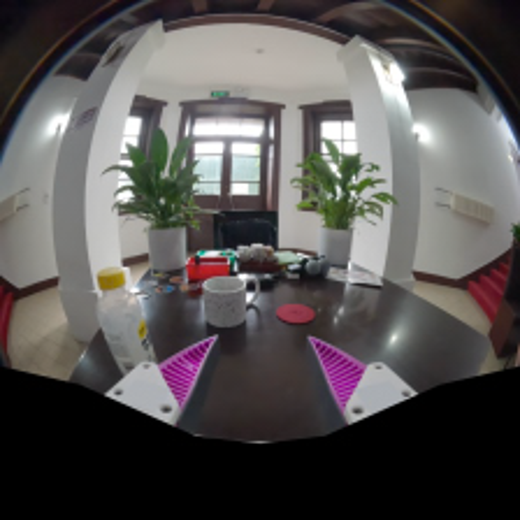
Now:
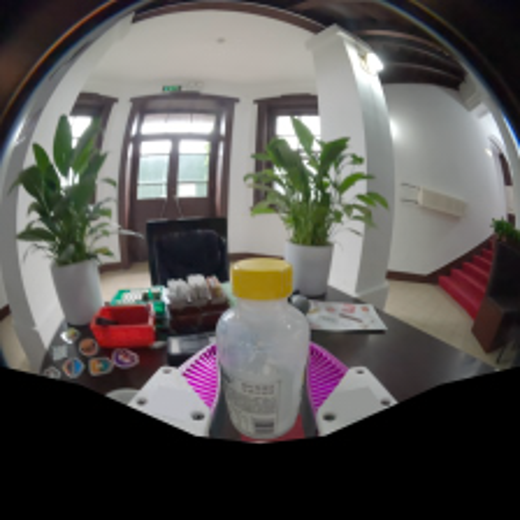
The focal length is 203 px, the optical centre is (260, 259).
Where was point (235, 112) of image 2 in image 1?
[282, 117]
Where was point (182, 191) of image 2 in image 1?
[235, 189]
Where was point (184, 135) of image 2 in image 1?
[235, 138]
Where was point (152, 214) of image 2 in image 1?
[206, 209]
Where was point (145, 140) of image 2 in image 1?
[197, 141]
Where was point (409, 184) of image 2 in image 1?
[442, 189]
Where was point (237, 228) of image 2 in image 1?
[286, 225]
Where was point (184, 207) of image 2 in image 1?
[237, 204]
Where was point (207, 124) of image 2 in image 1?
[256, 127]
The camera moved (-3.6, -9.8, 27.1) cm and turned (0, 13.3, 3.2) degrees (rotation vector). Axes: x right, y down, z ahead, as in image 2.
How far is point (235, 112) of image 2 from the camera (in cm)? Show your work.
Match in image 1: (282, 117)
Lens distortion: too large to triangulate
Depth ~ 278.5 cm
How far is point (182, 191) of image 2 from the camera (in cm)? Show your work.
Match in image 1: (235, 189)
Lens distortion: too large to triangulate
Depth ~ 312.3 cm
